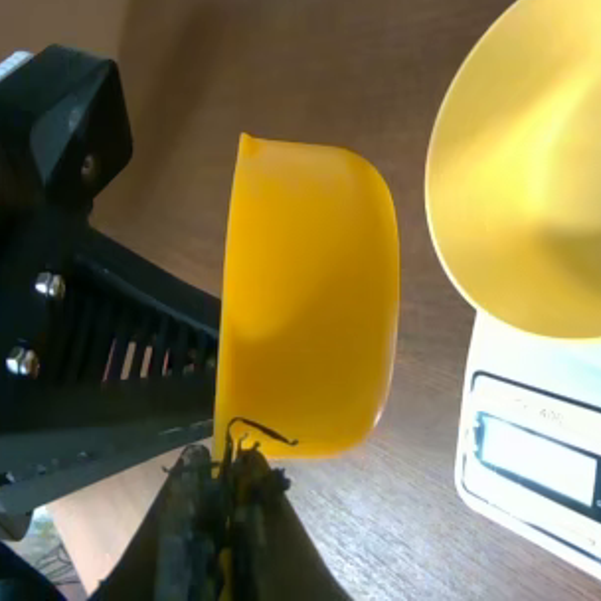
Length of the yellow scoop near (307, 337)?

6.0 cm

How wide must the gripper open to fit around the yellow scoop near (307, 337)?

3.3 cm

